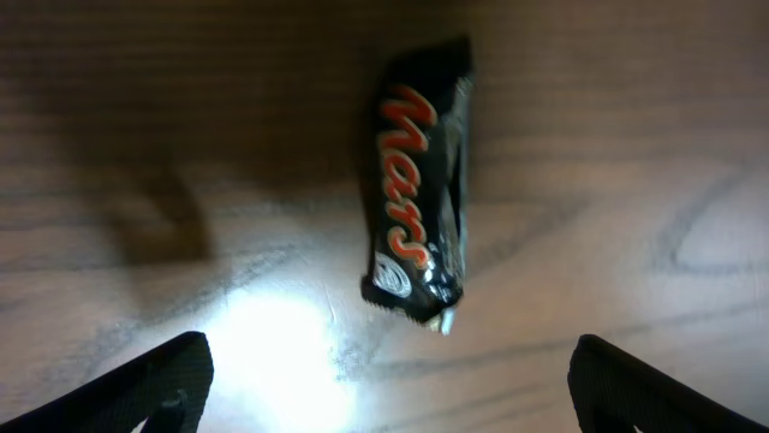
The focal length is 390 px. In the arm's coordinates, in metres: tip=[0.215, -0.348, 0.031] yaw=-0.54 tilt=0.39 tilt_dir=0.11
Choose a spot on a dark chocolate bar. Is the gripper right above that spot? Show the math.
Dark chocolate bar: at (412, 284)
Going straight down, the gripper lands at: (348, 290)
Error right in the picture ≈ 0.014 m
Error up in the picture ≈ 0.010 m
Picture right, in the arm's axes = (cos(yaw), sin(yaw)) = (cos(-0.54), sin(-0.54)) = (0.858, -0.514)
Picture up, in the arm's axes = (-sin(yaw), cos(yaw)) = (0.514, 0.858)
Move = error right · picture right + error up · picture up = 0.014 · (0.858, -0.514) + 0.010 · (0.514, 0.858) = (0.017, 0.001) m
Target = tip + move = (0.215, -0.348) + (0.017, 0.001) = (0.232, -0.347) m
Length of the move = √(0.017² + 0.001²) = 0.017 m
Lined up (within 0.02 m)? 0.017 < 0.02, so yes
